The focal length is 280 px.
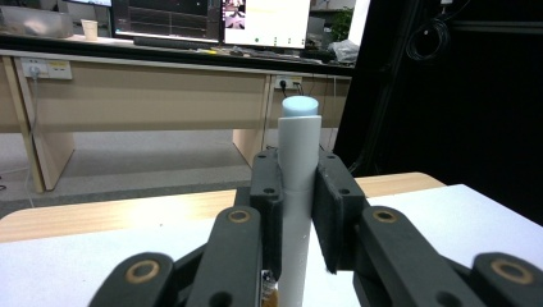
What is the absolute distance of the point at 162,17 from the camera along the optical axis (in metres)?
1.813

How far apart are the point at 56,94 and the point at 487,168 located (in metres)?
1.904

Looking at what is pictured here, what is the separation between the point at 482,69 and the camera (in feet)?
3.517

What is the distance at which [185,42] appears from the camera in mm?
1808

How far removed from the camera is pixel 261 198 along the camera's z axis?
7.6cm

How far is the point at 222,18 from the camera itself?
74.94 inches

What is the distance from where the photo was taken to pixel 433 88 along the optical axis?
1.248 metres

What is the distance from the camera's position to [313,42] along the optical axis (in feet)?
8.606

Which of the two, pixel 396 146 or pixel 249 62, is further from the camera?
pixel 396 146

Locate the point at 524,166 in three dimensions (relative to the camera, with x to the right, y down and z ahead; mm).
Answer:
(877, 46, 956)

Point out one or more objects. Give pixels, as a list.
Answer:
- white tube (299, 159)

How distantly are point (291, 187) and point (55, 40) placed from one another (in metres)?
1.121

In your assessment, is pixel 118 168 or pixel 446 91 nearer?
pixel 446 91

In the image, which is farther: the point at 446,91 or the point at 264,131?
the point at 264,131

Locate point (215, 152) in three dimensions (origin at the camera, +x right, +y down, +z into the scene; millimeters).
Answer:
(-432, -7, 2170)

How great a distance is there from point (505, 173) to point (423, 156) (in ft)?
1.096

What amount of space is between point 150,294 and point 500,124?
4.294ft

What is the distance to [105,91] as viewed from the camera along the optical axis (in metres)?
1.387
